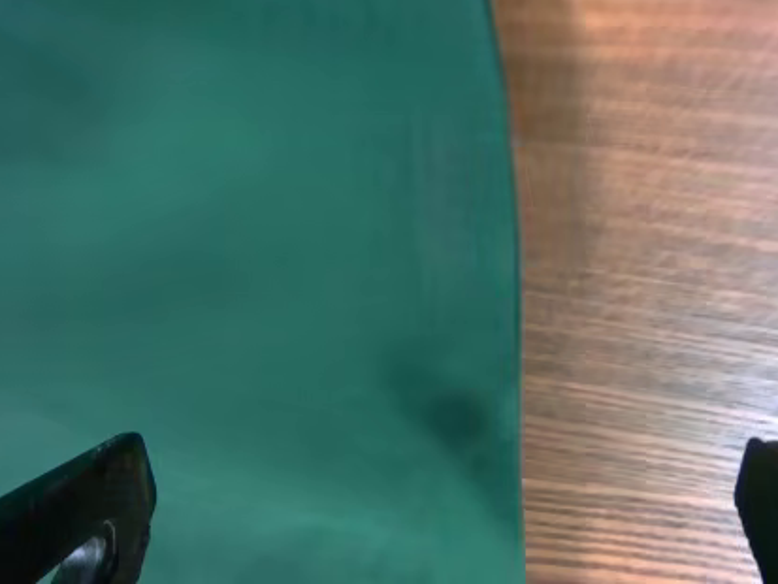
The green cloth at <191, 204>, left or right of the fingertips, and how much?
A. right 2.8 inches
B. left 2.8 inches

B. left 2.8 inches

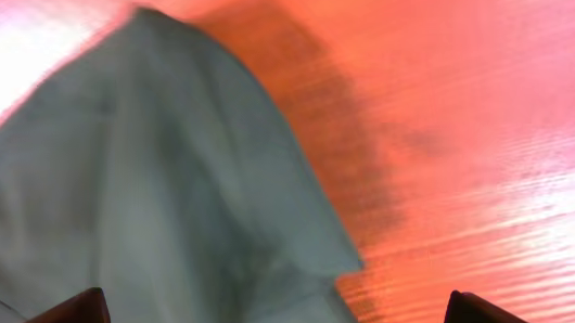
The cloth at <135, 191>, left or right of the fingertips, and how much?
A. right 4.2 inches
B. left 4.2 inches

B. left 4.2 inches

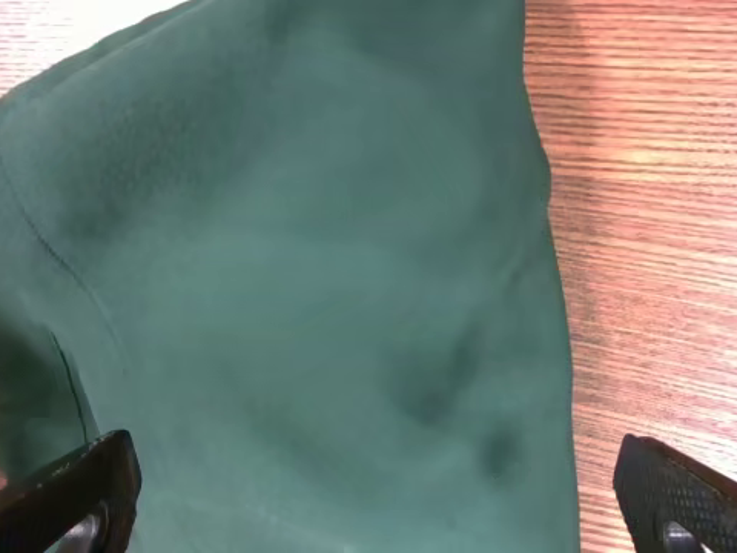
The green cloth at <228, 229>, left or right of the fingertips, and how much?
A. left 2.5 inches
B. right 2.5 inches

A. left 2.5 inches

